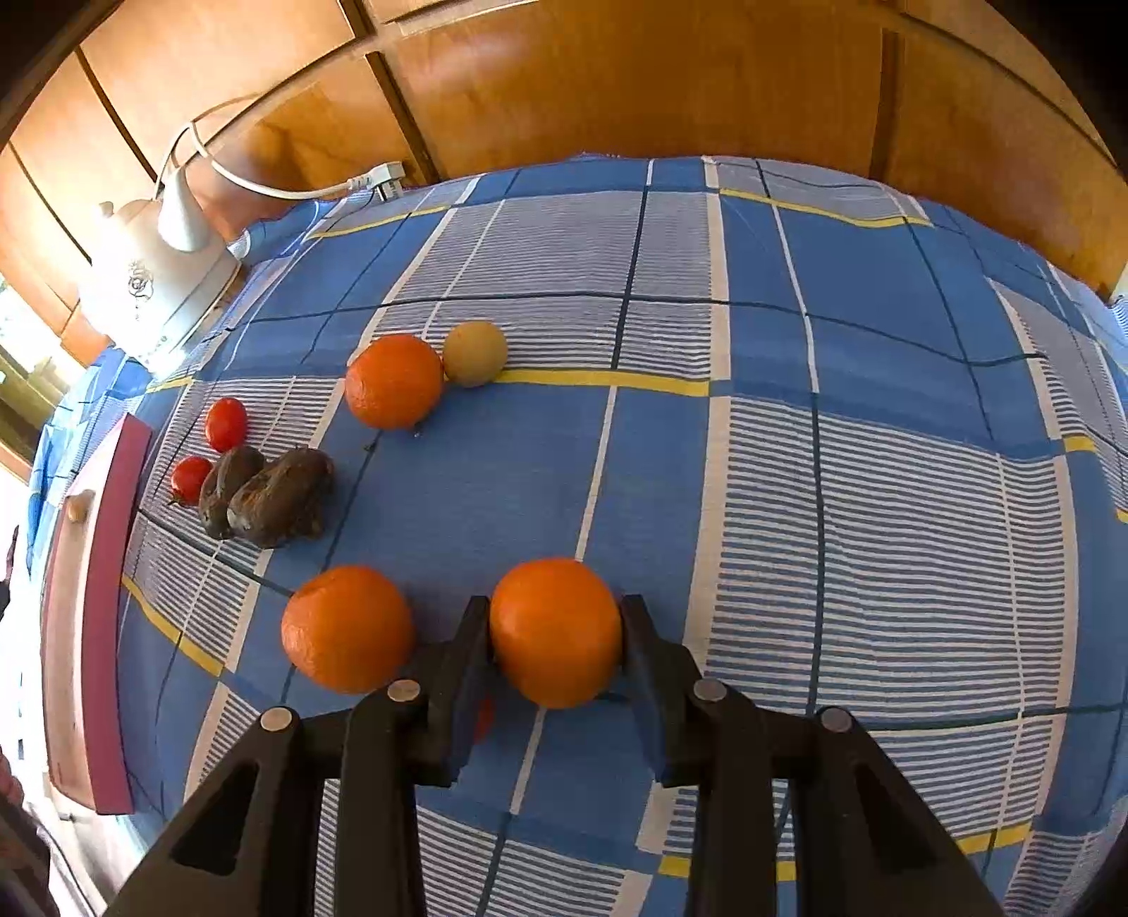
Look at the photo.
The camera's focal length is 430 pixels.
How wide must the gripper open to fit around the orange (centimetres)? 3.3 centimetres
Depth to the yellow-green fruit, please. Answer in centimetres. 15.9 centimetres
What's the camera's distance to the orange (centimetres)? 9.8 centimetres
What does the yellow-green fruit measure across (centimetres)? 2.6 centimetres
